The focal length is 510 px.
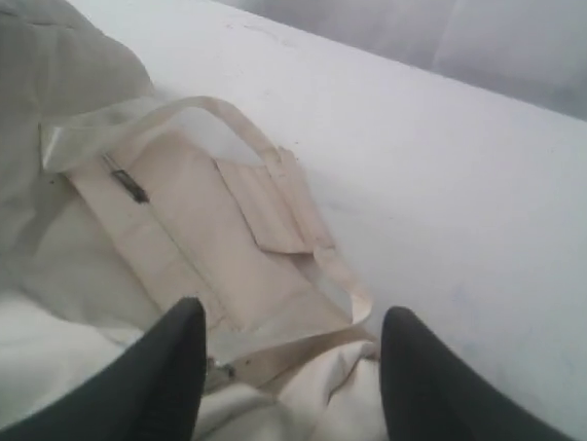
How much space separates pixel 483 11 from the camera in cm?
58.0

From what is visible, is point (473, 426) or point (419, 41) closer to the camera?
point (473, 426)

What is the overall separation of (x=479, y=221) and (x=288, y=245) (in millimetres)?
198

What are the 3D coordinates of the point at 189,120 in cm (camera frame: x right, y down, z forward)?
(-10.0, -9.7, 48.9)

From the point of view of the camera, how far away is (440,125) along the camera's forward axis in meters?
0.551

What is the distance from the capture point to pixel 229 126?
48.9cm

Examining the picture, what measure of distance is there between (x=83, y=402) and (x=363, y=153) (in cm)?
45.5

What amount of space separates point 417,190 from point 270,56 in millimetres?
233

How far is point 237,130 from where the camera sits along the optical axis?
0.465 metres

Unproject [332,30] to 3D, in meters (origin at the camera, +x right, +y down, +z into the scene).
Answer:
(0.051, -0.248, 0.655)

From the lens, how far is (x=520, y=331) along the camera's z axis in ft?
1.374

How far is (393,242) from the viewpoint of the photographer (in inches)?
17.77

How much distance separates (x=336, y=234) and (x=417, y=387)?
1.162 ft

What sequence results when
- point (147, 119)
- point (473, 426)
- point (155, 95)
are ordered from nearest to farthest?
point (473, 426) → point (147, 119) → point (155, 95)

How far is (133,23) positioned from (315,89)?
220 millimetres

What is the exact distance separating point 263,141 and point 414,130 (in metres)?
0.172

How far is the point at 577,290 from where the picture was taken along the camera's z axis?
0.450m

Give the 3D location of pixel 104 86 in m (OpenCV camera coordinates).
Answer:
(-0.158, -0.111, 0.423)

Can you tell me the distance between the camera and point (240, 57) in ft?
1.861

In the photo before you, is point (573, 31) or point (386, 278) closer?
point (386, 278)

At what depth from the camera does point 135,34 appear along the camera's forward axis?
562 mm

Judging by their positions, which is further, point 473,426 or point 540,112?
point 540,112

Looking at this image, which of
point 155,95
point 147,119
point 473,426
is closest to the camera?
point 473,426
